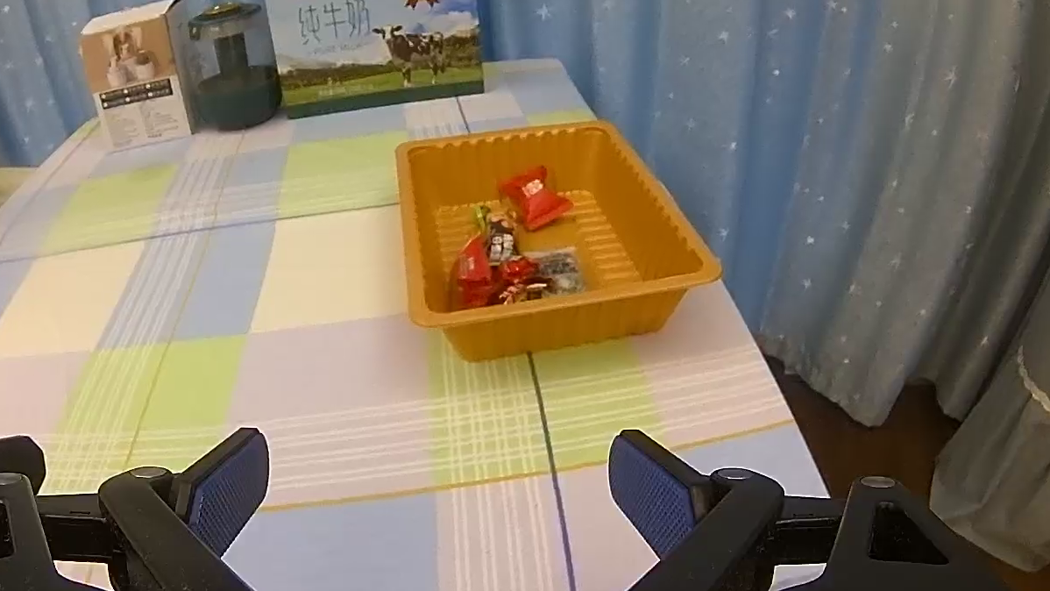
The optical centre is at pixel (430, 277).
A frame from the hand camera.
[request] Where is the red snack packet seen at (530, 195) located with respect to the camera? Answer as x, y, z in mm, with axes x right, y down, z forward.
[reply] (86, -79, 601)
